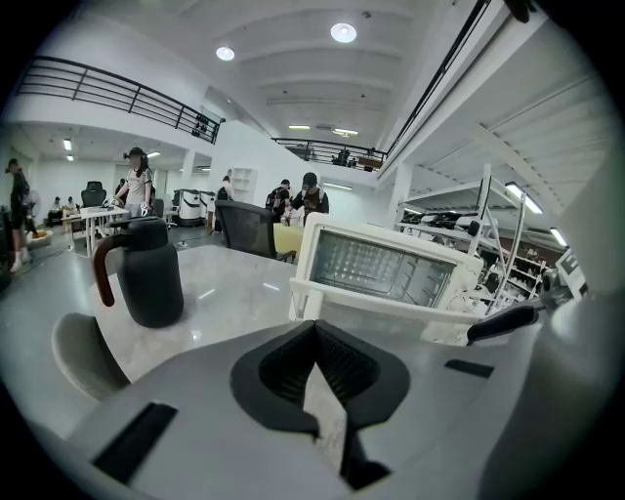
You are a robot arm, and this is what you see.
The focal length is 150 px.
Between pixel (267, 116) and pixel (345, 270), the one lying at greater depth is pixel (267, 116).
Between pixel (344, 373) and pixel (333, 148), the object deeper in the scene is pixel (333, 148).
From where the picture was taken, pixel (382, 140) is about 435 centimeters away.
